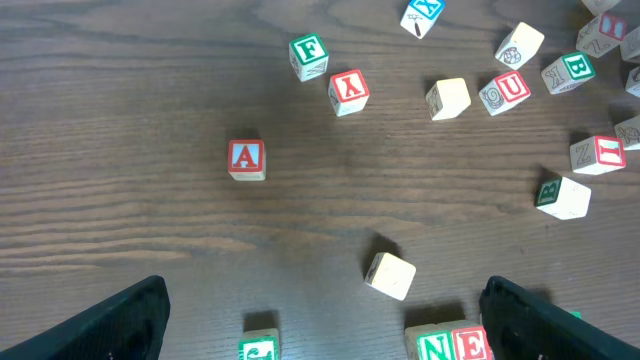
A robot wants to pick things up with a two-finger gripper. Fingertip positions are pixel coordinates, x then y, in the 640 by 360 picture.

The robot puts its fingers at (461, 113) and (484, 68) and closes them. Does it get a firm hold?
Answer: No

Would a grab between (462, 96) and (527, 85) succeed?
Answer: Yes

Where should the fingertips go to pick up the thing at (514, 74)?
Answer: [[491, 70], [507, 127]]

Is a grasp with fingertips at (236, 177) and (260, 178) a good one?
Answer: No

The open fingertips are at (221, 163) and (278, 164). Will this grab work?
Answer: Yes

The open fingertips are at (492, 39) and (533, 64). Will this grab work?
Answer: Yes

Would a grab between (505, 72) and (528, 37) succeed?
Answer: Yes

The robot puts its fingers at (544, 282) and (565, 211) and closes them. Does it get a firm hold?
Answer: No

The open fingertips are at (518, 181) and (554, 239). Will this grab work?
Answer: No

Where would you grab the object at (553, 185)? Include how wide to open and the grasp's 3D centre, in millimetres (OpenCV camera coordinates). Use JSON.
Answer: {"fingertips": [[550, 233], [559, 170]], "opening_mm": 69, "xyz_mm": [235, 21, 325]}

